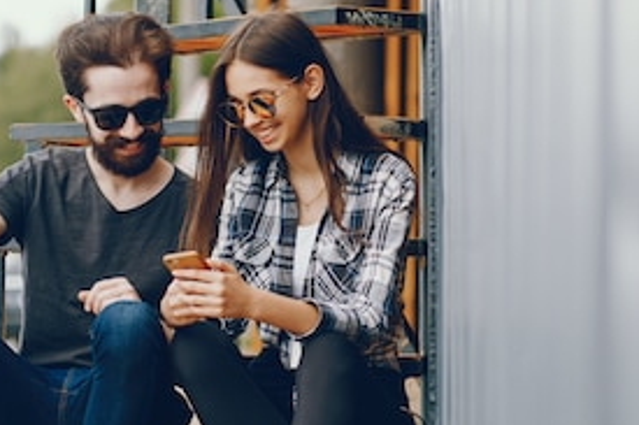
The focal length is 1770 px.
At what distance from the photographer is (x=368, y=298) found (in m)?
3.55

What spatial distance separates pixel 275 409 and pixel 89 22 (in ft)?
3.16

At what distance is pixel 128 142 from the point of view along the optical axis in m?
3.94

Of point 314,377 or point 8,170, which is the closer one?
point 314,377

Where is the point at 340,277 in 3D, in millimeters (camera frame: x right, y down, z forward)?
(44, 135, 3678)

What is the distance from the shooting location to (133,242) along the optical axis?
4.01 m

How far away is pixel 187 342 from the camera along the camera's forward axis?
11.7 ft

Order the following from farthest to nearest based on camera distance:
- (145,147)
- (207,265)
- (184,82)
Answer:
(184,82) → (145,147) → (207,265)

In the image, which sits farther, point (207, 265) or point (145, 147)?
point (145, 147)

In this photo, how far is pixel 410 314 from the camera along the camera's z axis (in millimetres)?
9258

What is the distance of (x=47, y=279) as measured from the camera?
13.2 feet

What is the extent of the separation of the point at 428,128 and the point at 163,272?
74 centimetres

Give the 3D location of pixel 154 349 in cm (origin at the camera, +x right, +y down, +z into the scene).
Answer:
(-33, 27, 356)

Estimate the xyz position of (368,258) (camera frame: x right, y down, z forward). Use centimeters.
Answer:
(10, 10, 362)

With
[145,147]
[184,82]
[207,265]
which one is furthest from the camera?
[184,82]

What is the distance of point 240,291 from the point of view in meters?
3.33

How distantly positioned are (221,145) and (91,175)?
0.37 m

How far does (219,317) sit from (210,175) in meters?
0.57

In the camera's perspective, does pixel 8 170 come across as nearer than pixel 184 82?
Yes

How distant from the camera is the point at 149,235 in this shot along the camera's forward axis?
13.2ft

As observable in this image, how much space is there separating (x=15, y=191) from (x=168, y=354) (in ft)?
2.09

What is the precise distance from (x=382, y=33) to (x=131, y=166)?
0.64 m

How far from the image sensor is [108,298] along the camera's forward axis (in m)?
3.67
